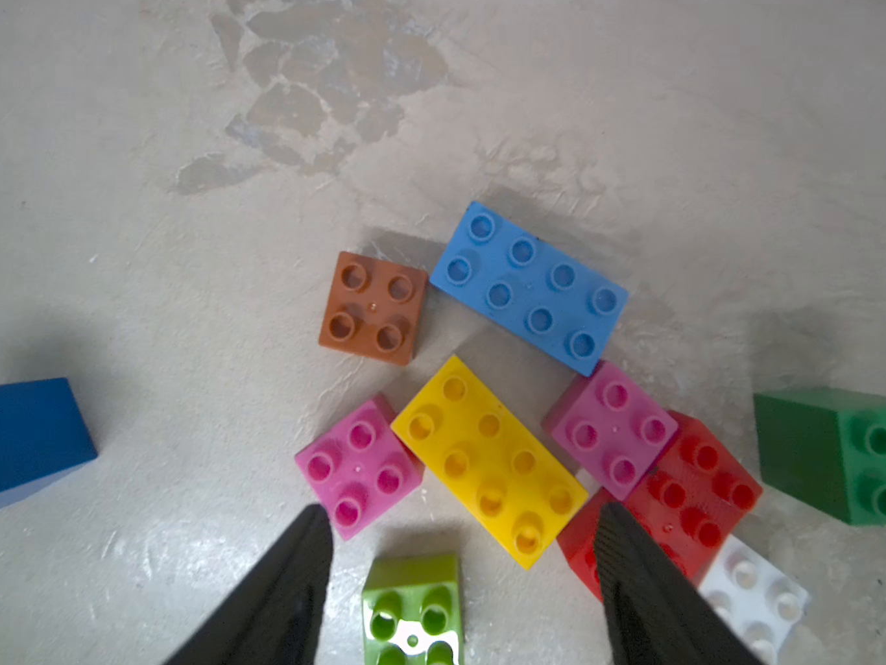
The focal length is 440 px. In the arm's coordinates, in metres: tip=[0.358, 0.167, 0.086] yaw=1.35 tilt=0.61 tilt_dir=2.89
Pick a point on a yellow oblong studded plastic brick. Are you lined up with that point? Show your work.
Yellow oblong studded plastic brick: pixel (488, 464)
Going straight down, the gripper lands at: (461, 471)
Gap right in the picture ≈ 0.010 m
Gap up in the picture ≈ 0.002 m
Picture right, in the arm's axes = (cos(yaw), sin(yaw)) = (cos(1.35), sin(1.35)) = (0.219, 0.976)
Picture up, in the arm's axes = (-sin(yaw), cos(yaw)) = (-0.976, 0.219)
Move = gap right · picture right + gap up · picture up = 0.010 · (0.219, 0.976) + 0.002 · (-0.976, 0.219) = (0.000, 0.010) m
Goal = tip + move = (0.358, 0.167) + (0.000, 0.010) = (0.358, 0.177) m
Distance to move = √(0.000² + 0.010²) = 0.010 m
Lined up (within 0.02 m)? 0.010 < 0.02, so yes
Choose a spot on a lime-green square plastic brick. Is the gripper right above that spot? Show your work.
Lime-green square plastic brick: pixel (413, 614)
Going straight down, the gripper lands at: (461, 471)
Gap right in the picture ≈ -0.015 m
Gap up in the picture ≈ -0.042 m
Picture right, in the arm's axes = (cos(yaw), sin(yaw)) = (cos(1.35), sin(1.35)) = (0.219, 0.976)
Picture up, in the arm's axes = (-sin(yaw), cos(yaw)) = (-0.976, 0.219)
Move = gap right · picture right + gap up · picture up = -0.015 · (0.219, 0.976) + (-0.042) · (-0.976, 0.219) = (0.038, -0.024) m
Goal = tip + move = (0.358, 0.167) + (0.038, -0.024) = (0.396, 0.143) m
Distance to move = √(0.038² + (-0.024)²) = 0.045 m
Lined up (within 0.02 m)? 0.045 ≥ 0.02, so no
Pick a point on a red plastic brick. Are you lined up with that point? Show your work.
Red plastic brick: pixel (696, 492)
Going straight down, the gripper lands at: (461, 471)
Gap right in the picture ≈ 0.081 m
Gap up in the picture ≈ -0.006 m
Picture right, in the arm's axes = (cos(yaw), sin(yaw)) = (cos(1.35), sin(1.35)) = (0.219, 0.976)
Picture up, in the arm's axes = (-sin(yaw), cos(yaw)) = (-0.976, 0.219)
Move = gap right · picture right + gap up · picture up = 0.081 · (0.219, 0.976) + (-0.006) · (-0.976, 0.219) = (0.024, 0.078) m
Goal = tip + move = (0.358, 0.167) + (0.024, 0.078) = (0.382, 0.245) m
Distance to move = √(0.024² + 0.078²) = 0.082 m
Lined up (within 0.02 m)? 0.082 ≥ 0.02, so no
